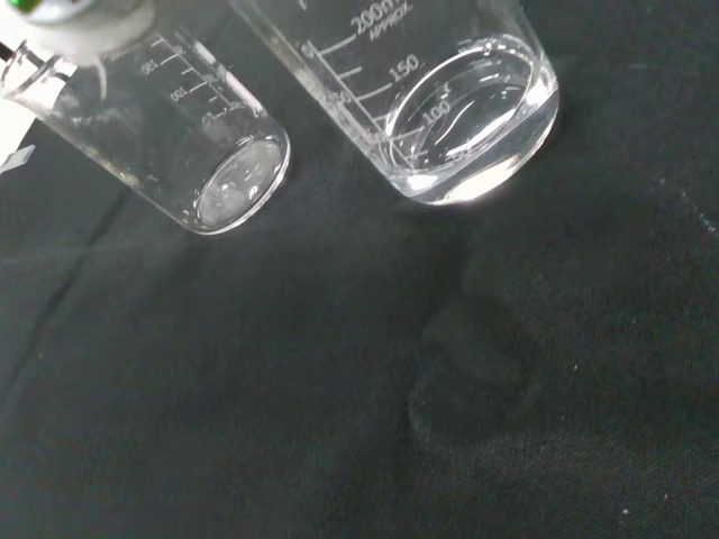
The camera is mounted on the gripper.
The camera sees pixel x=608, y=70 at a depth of 22 cm.
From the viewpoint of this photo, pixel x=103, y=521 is 24 cm away.
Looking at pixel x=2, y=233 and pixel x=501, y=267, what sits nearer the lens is pixel x=501, y=267.
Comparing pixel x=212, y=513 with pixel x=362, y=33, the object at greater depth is pixel x=212, y=513.
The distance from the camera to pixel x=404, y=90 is 19 cm.
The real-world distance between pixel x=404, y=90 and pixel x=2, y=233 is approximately 37 cm.
